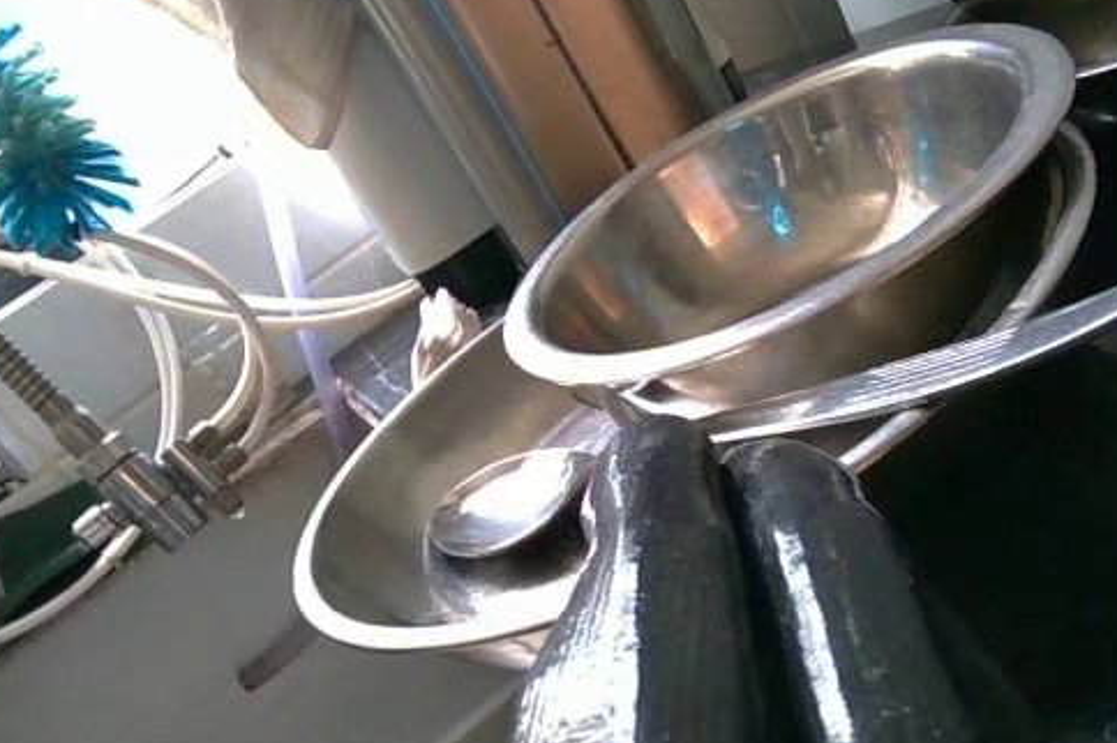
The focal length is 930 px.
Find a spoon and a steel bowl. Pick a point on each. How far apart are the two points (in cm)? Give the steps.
Spoon: at (506, 504), depth ≈ 22.6 cm
Steel bowl: at (818, 234), depth ≈ 22.0 cm
Difference in the image plane ≈ 9.9 cm
Depth difference = 22.6 - 22.0 = 0.6 cm
Straight-line distance = √(difference in the image plane² + depth difference²) = √(9.9² + 0.6²) = 9.9 cm
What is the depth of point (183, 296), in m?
0.457
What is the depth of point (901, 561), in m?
0.070
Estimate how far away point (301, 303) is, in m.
0.480
